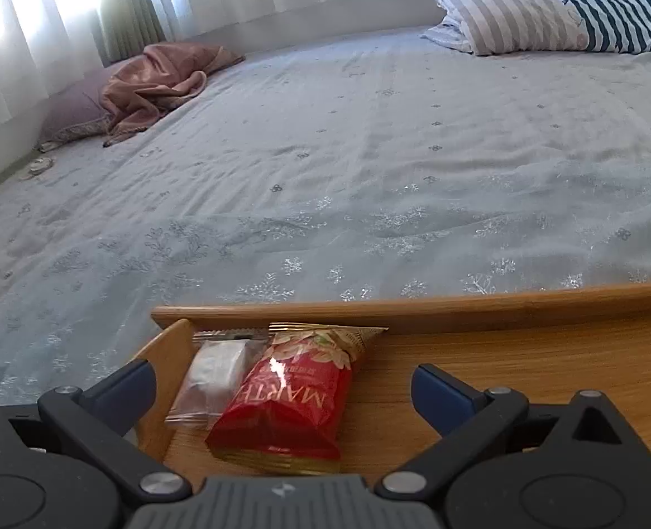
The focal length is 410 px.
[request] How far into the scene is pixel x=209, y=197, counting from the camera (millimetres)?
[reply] Depth: 424 millimetres.
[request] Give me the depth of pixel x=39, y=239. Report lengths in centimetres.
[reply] About 44.8 centimetres.
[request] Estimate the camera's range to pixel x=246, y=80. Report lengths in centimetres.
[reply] Roughly 94.5 centimetres from the viewpoint.
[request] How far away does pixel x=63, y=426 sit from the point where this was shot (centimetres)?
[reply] Pixel x=63, y=426 sits about 6.5 centimetres away.
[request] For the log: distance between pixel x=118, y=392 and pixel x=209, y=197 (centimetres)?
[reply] It's about 34.8 centimetres.
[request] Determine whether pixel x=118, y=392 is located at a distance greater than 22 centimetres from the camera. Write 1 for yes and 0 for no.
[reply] 0
